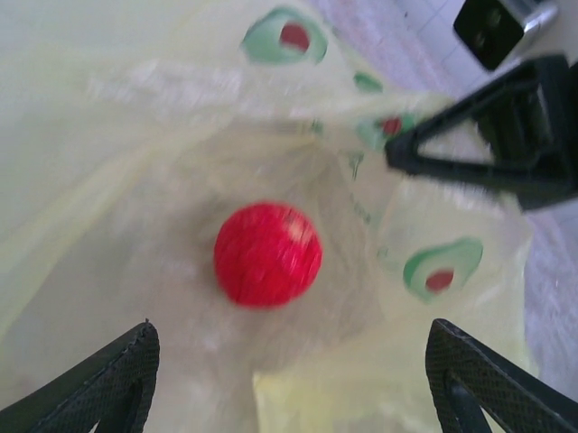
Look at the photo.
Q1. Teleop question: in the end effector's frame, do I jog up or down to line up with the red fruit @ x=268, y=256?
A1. down

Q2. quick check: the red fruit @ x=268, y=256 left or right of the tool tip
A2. left

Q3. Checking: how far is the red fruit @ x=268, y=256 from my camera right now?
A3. around 198 millimeters

